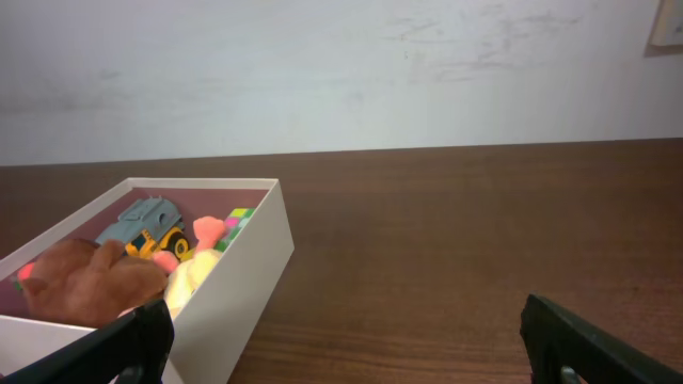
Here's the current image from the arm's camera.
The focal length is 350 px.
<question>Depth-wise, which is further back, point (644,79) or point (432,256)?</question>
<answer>point (644,79)</answer>
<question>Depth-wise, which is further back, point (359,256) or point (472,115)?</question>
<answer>point (472,115)</answer>
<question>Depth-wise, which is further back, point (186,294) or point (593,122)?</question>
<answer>point (593,122)</answer>
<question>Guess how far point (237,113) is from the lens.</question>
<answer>~63.3 cm</answer>
